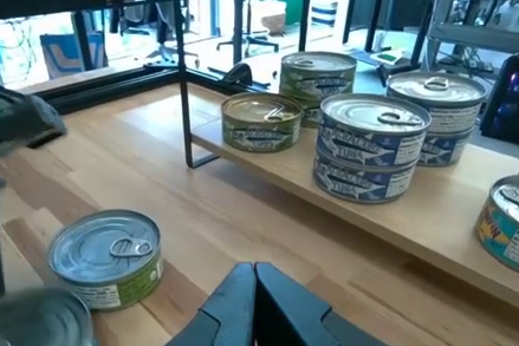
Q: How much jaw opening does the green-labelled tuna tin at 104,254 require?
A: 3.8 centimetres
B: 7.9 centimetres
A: B
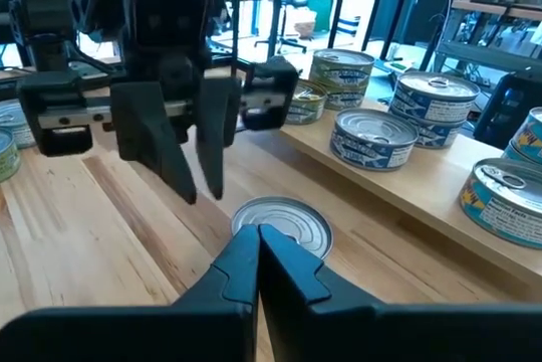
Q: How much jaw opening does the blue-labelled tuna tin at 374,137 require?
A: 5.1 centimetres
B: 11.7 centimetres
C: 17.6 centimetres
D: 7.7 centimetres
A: D
